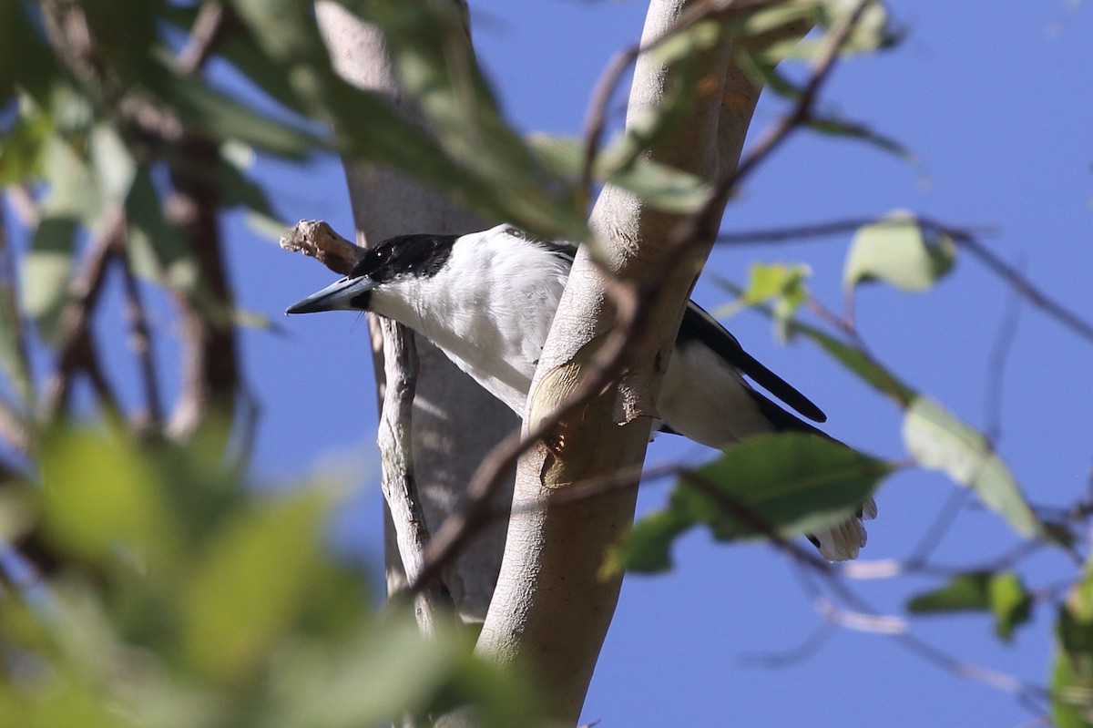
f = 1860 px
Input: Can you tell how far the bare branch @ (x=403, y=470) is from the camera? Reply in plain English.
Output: The bare branch @ (x=403, y=470) lies at roughly 0.963 m from the camera.
